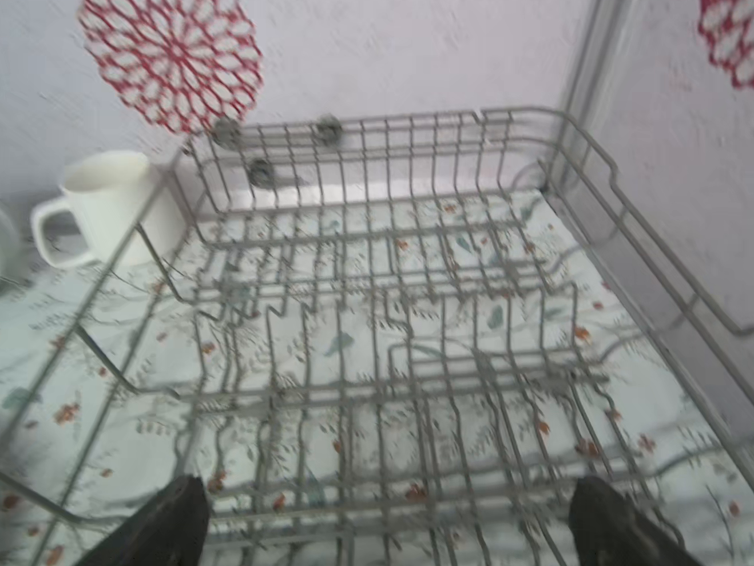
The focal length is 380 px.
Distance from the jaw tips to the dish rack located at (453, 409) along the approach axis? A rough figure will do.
168 millimetres.
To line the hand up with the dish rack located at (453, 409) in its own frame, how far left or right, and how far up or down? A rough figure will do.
48 millimetres to the right and 132 millimetres down.
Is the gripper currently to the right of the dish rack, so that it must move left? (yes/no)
No.
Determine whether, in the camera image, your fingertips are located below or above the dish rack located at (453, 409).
Below.
